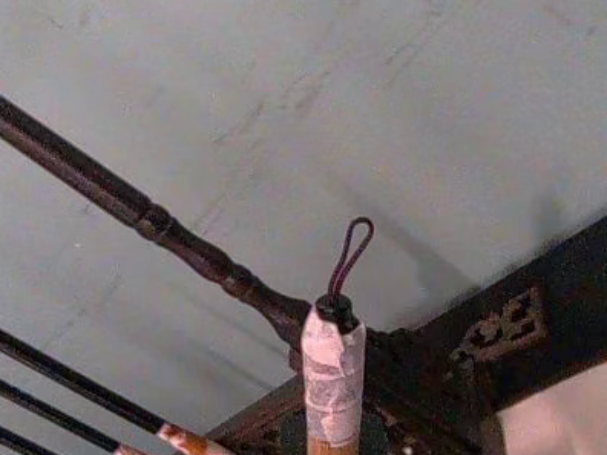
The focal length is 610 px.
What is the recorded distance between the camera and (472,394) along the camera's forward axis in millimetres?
304

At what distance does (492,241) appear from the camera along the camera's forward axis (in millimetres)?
368

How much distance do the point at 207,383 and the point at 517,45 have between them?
36.0 cm

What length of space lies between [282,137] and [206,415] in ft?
1.005

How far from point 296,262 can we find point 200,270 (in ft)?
0.568

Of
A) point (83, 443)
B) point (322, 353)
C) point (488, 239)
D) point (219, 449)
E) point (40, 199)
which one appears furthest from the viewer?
point (83, 443)

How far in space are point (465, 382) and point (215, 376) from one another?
25.0 centimetres

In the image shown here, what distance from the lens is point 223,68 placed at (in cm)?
31.7

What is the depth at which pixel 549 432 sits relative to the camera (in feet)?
0.912

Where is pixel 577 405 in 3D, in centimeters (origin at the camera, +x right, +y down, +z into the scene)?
(12.6, 8.2, 27.5)

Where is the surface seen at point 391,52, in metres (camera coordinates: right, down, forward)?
(0.044, -0.086, 0.300)

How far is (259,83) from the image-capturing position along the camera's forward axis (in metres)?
0.320

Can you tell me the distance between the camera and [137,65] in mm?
321

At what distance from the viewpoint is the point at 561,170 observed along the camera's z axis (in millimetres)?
331

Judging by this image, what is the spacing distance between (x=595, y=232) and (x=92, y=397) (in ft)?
0.917

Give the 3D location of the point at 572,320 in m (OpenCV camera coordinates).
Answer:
(0.140, 0.049, 0.311)

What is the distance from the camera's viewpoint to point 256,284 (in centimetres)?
24.0

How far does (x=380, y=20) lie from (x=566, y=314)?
0.180m

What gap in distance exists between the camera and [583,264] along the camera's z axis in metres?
0.330

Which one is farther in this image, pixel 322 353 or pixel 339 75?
pixel 339 75

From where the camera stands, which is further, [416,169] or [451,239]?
[451,239]

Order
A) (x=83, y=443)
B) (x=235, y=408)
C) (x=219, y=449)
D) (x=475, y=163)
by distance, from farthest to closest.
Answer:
(x=83, y=443) > (x=235, y=408) > (x=475, y=163) > (x=219, y=449)

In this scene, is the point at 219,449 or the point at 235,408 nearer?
the point at 219,449
